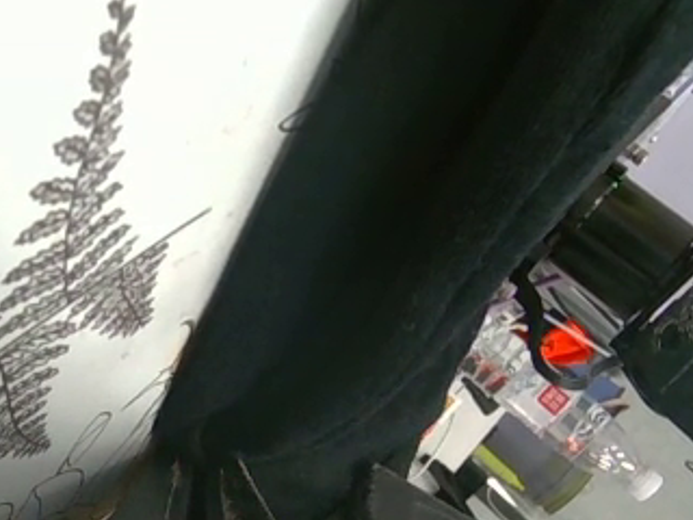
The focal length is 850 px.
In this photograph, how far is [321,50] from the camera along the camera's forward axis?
0.283 ft

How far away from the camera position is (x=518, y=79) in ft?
0.31

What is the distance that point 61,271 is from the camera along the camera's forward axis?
70mm

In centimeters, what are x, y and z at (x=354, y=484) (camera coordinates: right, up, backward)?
(0.2, -4.6, -17.4)

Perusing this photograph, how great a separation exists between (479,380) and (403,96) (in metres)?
0.82

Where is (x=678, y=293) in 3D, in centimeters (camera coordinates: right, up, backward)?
(17.2, -1.9, -47.9)

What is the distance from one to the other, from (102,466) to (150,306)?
39 mm

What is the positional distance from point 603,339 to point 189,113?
47.9 centimetres

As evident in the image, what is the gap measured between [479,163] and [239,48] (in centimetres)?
3.8

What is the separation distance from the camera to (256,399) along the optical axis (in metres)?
0.13

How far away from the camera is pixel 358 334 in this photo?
0.12 metres

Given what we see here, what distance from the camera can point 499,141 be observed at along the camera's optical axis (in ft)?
0.32

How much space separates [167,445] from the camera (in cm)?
13.1

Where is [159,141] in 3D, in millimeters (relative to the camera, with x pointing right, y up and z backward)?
(-15, 10, -70)

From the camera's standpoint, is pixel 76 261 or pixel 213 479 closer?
pixel 76 261

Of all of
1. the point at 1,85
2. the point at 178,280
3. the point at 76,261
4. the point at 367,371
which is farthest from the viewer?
the point at 367,371

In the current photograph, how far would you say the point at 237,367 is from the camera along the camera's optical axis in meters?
0.12

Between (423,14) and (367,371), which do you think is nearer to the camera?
(423,14)

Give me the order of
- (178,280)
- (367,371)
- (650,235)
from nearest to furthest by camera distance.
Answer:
1. (178,280)
2. (367,371)
3. (650,235)

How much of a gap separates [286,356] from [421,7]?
0.05 m

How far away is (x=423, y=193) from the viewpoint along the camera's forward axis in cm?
10.7

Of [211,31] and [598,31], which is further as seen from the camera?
[598,31]

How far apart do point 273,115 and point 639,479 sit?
89.4 centimetres
